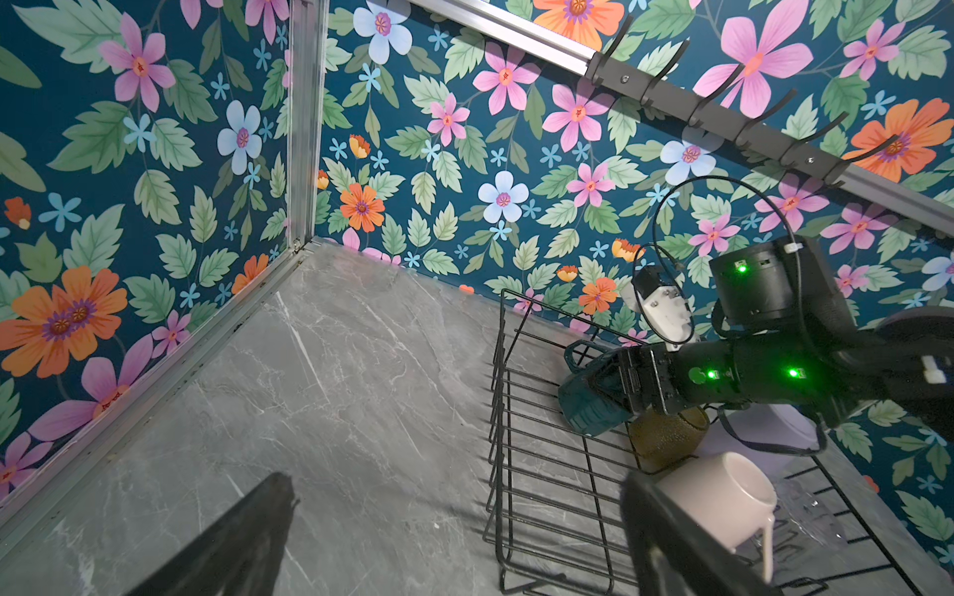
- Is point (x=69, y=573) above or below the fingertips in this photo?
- Below
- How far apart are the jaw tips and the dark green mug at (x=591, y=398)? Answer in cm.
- 36.5 centimetres
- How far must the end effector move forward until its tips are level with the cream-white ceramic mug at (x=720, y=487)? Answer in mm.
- 159 millimetres
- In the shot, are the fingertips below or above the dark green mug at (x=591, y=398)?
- Below
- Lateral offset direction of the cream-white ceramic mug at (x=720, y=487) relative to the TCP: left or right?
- Right
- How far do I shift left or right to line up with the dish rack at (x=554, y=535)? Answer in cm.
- Right by 11.1 centimetres
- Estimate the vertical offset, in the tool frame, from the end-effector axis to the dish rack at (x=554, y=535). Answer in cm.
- Down by 29.6 centimetres
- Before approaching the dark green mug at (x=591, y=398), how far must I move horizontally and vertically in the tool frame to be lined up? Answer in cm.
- Right by 17.0 centimetres, then down by 19.8 centimetres
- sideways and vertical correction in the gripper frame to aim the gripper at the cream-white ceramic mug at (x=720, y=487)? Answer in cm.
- Right by 27.2 centimetres, then down by 22.3 centimetres
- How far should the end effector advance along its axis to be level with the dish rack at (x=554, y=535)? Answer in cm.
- 16.0 centimetres
